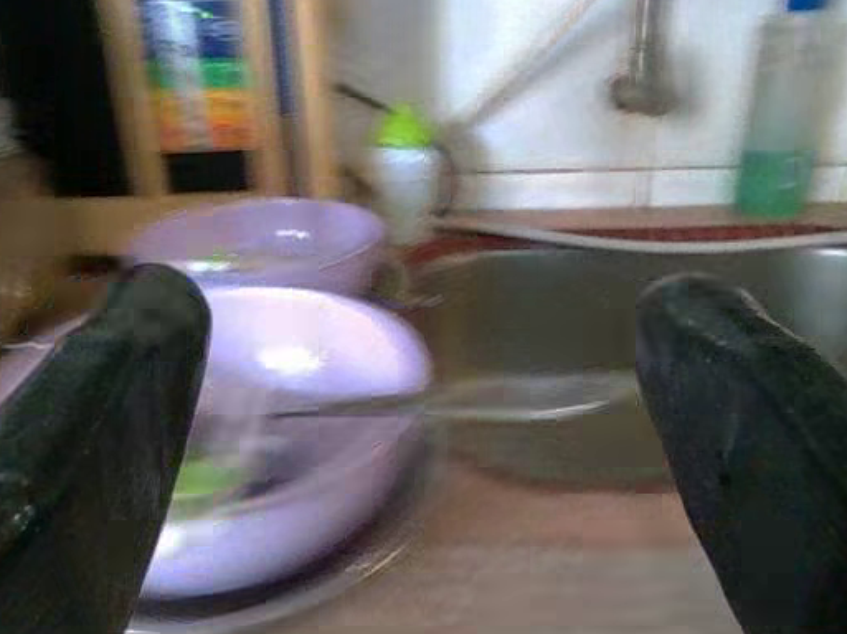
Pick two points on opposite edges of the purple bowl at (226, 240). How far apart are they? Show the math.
Actual span: about 14.6 cm
Edges: (137, 235), (384, 250)
Apparent span = sqrt((384 - 137)^2 + (250 - 235)^2) = 247 px
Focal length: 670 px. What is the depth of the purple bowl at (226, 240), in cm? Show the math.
Distance from the camera = focal length * actual span / apparent span = 670 * 14.6 / 247 = 39.6 cm
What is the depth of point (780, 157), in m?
0.57
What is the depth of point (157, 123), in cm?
46.2
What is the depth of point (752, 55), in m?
0.59
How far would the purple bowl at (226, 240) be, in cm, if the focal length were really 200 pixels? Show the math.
Distance from the camera = focal length * actual span / apparent span = 200 * 14.6 / 247 = 11.8 cm
